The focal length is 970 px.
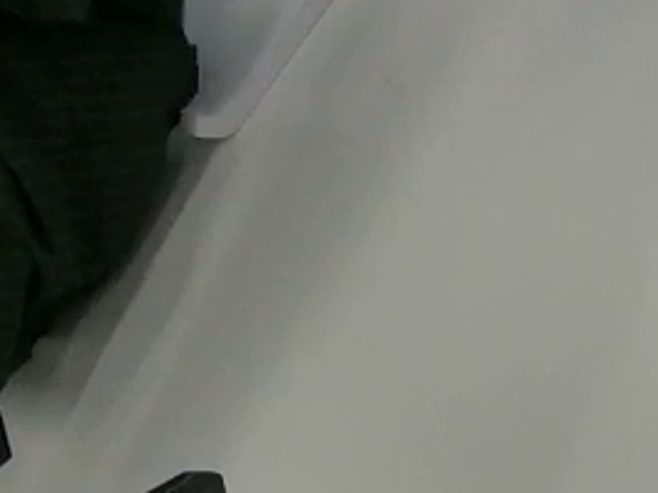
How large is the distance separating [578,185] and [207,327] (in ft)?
0.809

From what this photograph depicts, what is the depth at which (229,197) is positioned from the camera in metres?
0.675

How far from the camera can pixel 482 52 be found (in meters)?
0.625

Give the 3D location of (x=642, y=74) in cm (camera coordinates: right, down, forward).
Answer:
(18.0, -10.0, 54.7)

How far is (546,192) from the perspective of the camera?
0.538 metres

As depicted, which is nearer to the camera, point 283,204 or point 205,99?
point 283,204

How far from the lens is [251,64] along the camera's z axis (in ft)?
2.332

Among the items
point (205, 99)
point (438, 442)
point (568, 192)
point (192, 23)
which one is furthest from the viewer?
point (192, 23)

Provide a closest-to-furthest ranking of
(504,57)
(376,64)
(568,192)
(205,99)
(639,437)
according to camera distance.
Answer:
1. (639,437)
2. (568,192)
3. (504,57)
4. (376,64)
5. (205,99)

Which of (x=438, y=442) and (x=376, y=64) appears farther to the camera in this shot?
(x=376, y=64)

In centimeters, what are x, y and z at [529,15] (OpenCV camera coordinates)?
(12.8, -14.7, 62.2)

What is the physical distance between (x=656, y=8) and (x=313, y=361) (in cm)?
29.2

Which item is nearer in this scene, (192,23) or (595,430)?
(595,430)

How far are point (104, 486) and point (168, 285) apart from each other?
0.454 feet

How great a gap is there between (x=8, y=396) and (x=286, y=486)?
0.824ft

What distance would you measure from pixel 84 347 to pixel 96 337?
0.035 ft

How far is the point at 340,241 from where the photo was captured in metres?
0.601

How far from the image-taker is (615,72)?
559 mm

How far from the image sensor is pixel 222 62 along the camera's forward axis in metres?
0.763

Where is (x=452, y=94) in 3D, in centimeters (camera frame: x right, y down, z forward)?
(7.9, -9.5, 61.8)

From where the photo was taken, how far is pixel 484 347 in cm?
50.3

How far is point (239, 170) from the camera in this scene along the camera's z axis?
2.250ft

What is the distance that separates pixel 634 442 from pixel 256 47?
1.359ft
